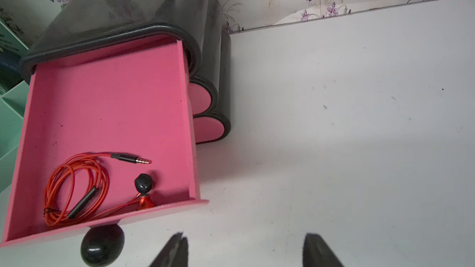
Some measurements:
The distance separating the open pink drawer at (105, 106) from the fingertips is 23 centimeters.
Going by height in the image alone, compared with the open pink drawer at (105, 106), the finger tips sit lower.
